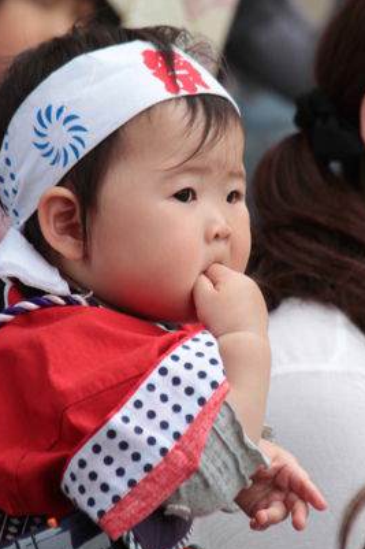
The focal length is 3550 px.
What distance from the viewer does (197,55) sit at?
4.25m

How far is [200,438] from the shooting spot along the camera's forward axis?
3.32 metres

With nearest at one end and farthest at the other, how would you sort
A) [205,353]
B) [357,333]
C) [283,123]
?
[205,353] → [357,333] → [283,123]

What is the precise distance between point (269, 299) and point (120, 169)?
4.31 feet

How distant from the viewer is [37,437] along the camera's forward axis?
3.37m

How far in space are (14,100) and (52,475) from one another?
70 cm

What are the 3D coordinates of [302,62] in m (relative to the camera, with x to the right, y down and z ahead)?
(0.32, -0.56, 9.42)

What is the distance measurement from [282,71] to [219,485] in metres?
6.10

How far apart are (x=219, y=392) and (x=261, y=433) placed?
1.33ft

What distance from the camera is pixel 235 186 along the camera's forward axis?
3865mm

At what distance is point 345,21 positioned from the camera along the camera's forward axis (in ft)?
17.8

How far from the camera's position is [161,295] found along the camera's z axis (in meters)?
3.69

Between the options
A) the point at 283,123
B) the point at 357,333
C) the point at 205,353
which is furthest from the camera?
the point at 283,123

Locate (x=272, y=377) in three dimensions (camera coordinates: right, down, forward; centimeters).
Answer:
(12, 14, 469)

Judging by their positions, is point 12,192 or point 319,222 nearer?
point 12,192

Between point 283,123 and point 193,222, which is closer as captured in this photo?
point 193,222

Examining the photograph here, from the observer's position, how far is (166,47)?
3987mm

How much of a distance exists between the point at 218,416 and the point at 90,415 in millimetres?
148

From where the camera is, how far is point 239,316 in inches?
143

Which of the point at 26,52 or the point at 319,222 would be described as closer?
the point at 26,52

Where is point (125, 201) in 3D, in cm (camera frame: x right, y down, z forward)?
(-6, -8, 369)

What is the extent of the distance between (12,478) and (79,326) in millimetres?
180

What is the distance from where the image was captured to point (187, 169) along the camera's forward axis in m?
3.75
